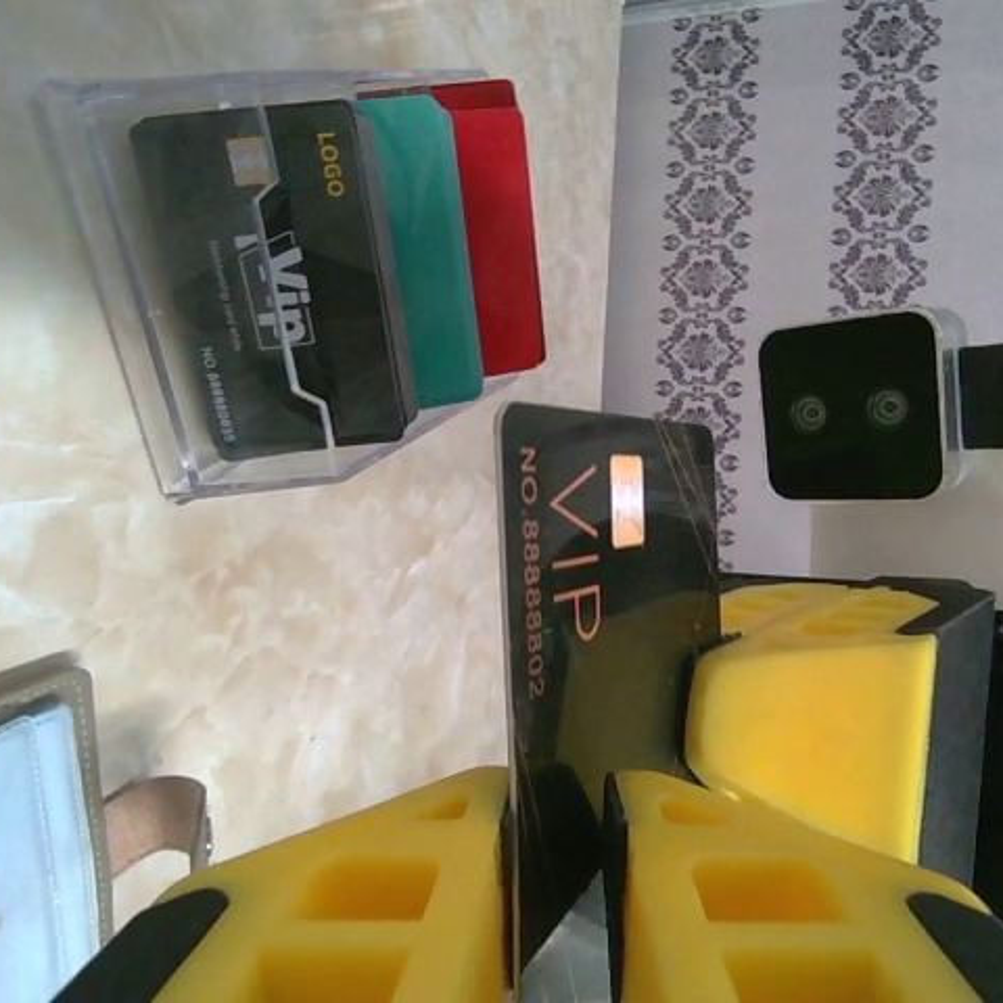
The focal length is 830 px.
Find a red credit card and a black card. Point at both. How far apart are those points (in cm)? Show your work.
Red credit card: at (487, 136), depth ≈ 24.5 cm
Black card: at (205, 166), depth ≈ 20.3 cm
Difference in the image plane ≈ 7.2 cm
Depth difference = 24.5 - 20.3 = 4.2 cm
Straight-line distance = √(difference in the image plane² + depth difference²) = √(7.2² + 4.2²) = 8.3 cm
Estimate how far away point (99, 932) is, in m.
0.202
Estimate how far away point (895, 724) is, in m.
0.115
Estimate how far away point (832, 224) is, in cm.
63.9
